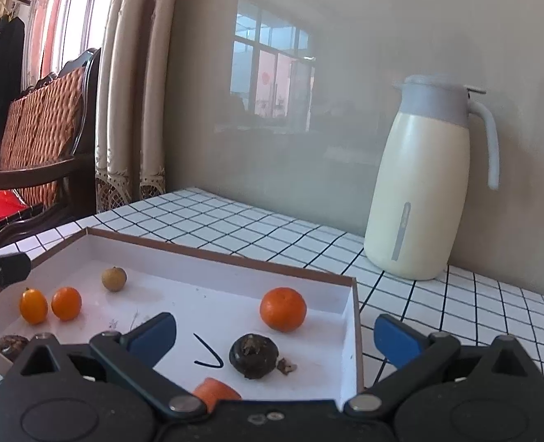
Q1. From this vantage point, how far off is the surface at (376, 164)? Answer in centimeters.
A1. About 49.0 centimeters.

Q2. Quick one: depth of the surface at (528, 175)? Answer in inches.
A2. It's roughly 13.7 inches from the lens.

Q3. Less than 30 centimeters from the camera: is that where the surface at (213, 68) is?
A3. No

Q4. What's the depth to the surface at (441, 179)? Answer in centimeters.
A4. About 33.9 centimeters.

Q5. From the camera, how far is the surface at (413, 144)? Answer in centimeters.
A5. Roughly 34.7 centimeters from the viewpoint.

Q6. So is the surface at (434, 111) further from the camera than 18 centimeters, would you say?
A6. Yes

